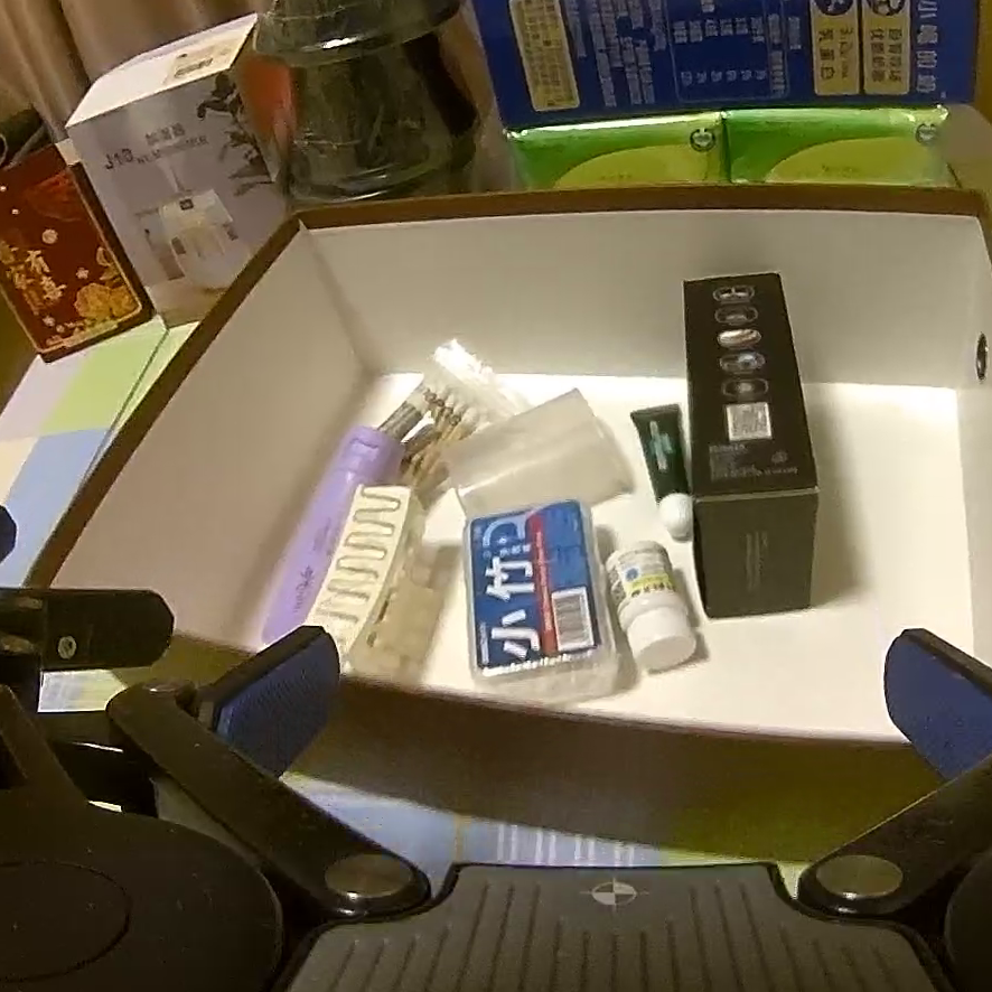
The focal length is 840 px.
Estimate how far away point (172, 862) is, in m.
0.053
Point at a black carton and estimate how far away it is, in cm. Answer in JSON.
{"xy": [745, 445], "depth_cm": 29.5}
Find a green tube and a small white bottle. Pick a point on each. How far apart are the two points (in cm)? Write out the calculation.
Green tube: pixel (661, 445), depth ≈ 39.3 cm
Small white bottle: pixel (649, 590), depth ≈ 32.3 cm
Gap in the image plane ≈ 5.7 cm
Depth gap = 39.3 - 32.3 = 7.0 cm
Straight-line distance = √(gap in the image plane² + depth gap²) = √(5.7² + 7.0²) = 9.0 cm
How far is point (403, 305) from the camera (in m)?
0.439
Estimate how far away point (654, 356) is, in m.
0.427
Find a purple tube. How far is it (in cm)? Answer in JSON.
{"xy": [325, 534], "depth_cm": 35.9}
